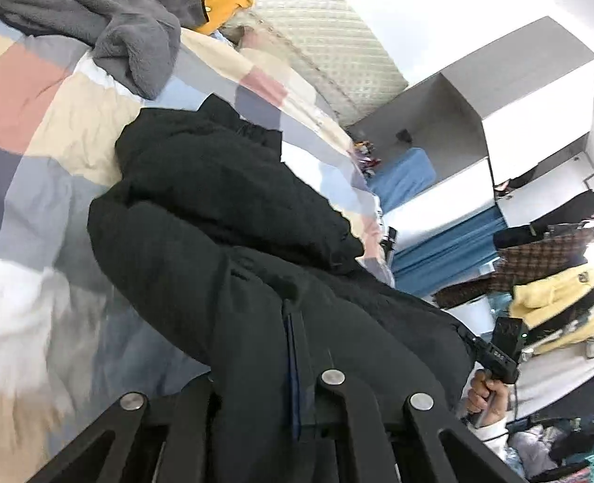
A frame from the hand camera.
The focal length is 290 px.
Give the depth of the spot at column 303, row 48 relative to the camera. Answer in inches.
Its depth is about 45.0 in.
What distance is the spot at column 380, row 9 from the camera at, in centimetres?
I'd say 104.8 cm.
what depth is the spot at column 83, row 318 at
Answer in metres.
Looks like 0.245 m.
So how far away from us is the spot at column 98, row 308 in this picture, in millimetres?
About 267 mm from the camera.
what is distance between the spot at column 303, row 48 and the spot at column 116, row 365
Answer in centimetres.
~140.1 cm
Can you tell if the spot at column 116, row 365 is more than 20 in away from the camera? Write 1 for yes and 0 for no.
0
